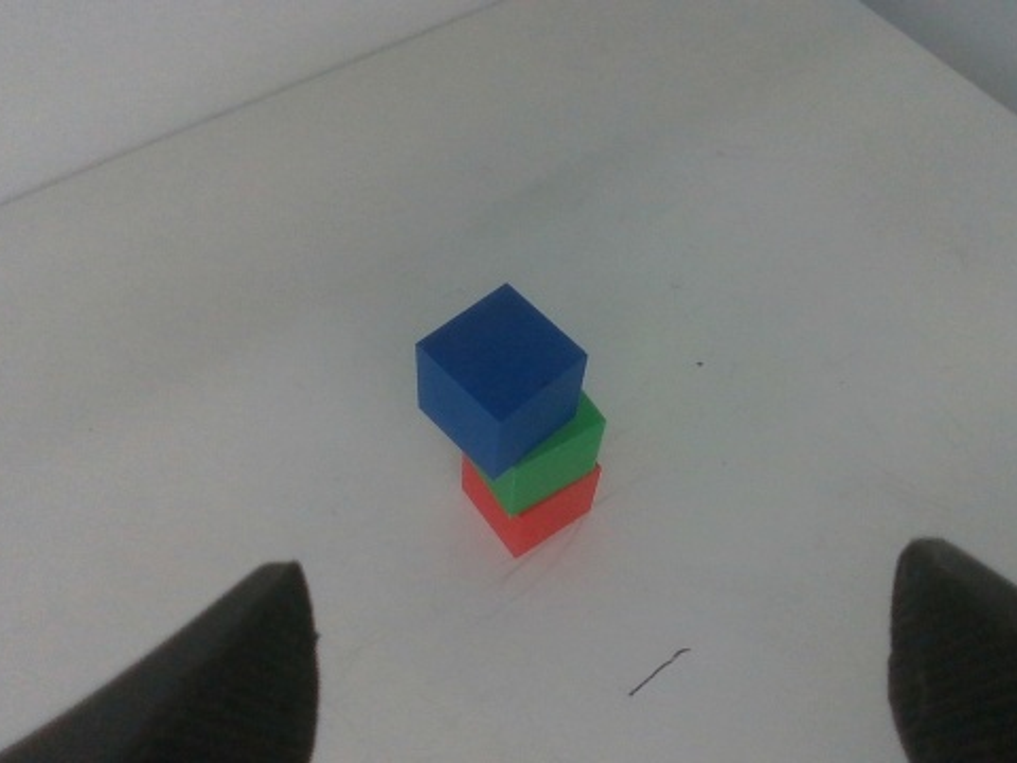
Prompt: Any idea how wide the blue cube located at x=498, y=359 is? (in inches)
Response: Approx. 2.7 inches.

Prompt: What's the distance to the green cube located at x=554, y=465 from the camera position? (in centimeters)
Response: Approx. 44.5 centimeters.

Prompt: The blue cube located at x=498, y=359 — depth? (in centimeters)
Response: Approx. 40.2 centimeters.

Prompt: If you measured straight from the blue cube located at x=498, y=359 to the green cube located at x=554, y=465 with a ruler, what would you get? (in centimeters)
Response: Approx. 6.8 centimeters.

